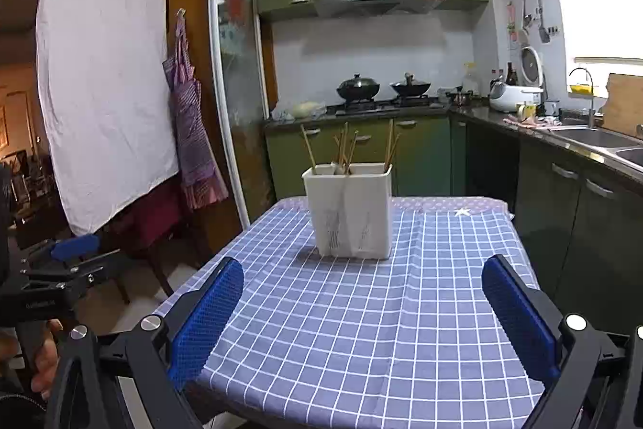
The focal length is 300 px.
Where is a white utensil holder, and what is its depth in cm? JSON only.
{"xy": [349, 208], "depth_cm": 48.4}
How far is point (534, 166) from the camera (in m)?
1.00
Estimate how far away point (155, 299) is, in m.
1.37
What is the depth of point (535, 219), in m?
1.02
